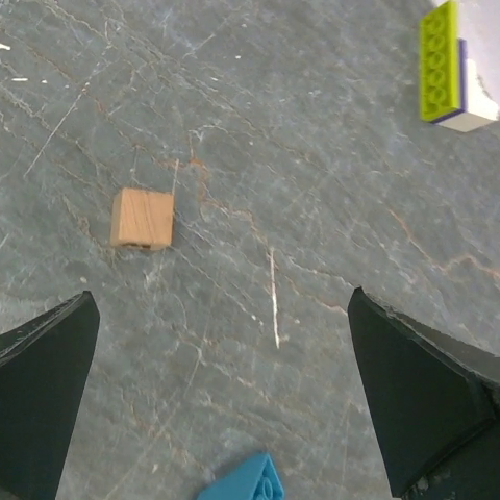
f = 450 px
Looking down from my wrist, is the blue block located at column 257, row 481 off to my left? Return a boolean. False
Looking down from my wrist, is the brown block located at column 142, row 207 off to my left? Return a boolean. True
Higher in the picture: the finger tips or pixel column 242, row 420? In the picture, the finger tips appear higher than pixel column 242, row 420.
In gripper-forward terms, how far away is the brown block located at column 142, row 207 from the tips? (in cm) Something like 9.6 centimetres.
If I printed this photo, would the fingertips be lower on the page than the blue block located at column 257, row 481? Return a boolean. False.
